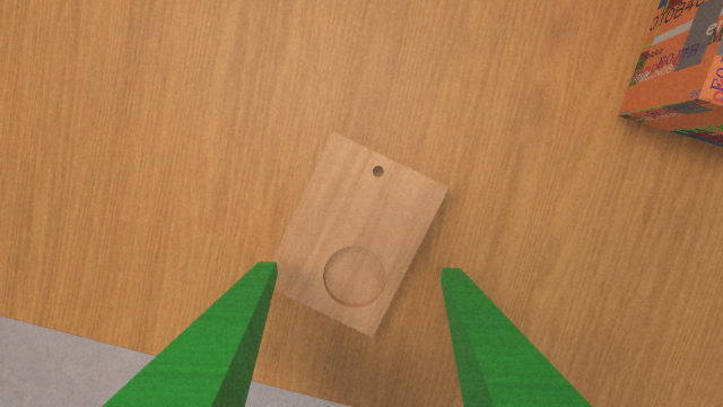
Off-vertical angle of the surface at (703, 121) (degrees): 0 degrees
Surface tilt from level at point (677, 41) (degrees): 90 degrees
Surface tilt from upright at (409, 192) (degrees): 90 degrees
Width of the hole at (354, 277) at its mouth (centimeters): 3 centimeters
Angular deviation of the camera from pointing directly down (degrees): 6 degrees
